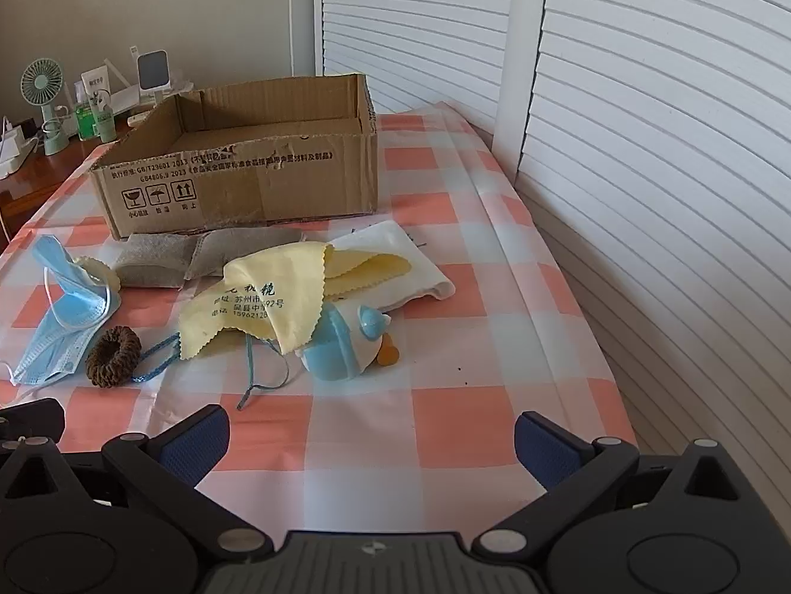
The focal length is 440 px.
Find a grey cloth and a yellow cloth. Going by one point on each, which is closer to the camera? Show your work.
Grey cloth: pixel (224, 246), depth ≈ 33.0 cm
Yellow cloth: pixel (270, 294), depth ≈ 25.3 cm
Depths: 25.3 < 33.0
Answer: yellow cloth
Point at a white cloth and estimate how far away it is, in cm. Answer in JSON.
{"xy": [383, 237], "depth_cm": 33.9}
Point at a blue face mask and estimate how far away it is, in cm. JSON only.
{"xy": [62, 337], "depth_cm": 25.4}
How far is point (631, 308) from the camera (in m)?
0.401
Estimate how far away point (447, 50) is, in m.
0.582
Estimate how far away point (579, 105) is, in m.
0.376
